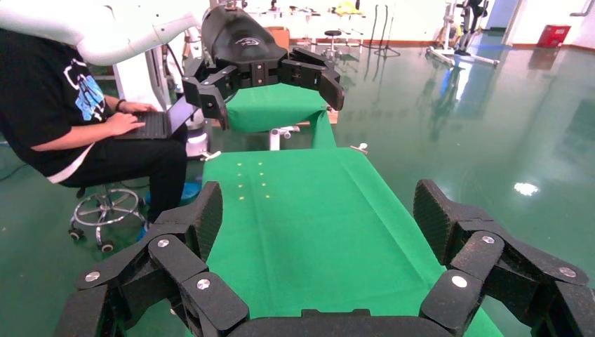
What distance separates the laptop near x=156, y=125 from the camera (centimetres)?

126.3

I'm trying to tell which is farther from the camera, the spot at pixel x=255, y=202 or the spot at pixel x=290, y=255.

spot at pixel x=255, y=202

What distance is there between the spot at pixel x=290, y=255 and the laptop near x=156, y=125 (centimetres)?

89.7

Tell me how far into the scene the spot at pixel x=283, y=90 sits, measured from the camera. Use centimetres.

155.1

Is the spot at pixel x=318, y=203 at less than 35 cm from the camera? Return a boolean.

False

Report the depth value at the spot at pixel x=236, y=187. Use centimetres.

89.1

How far does the camera sit from the spot at pixel x=325, y=159 (centimetres)?

102.9

What is the depth value of the spot at pixel x=358, y=300 (centimetres)?

59.6

